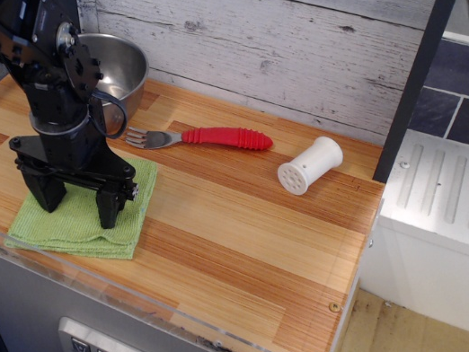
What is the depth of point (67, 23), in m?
0.327
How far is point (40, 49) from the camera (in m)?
0.303
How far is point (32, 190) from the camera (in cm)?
43.1
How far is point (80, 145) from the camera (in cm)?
38.4
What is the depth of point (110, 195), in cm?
40.1
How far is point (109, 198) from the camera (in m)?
0.401
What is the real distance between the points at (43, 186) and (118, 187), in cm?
6.6
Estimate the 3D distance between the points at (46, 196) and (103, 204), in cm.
5.7
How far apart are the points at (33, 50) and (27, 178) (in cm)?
14.8
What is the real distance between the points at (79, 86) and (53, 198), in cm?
13.7
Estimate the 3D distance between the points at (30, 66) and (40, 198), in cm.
12.5
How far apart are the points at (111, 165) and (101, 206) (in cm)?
3.6
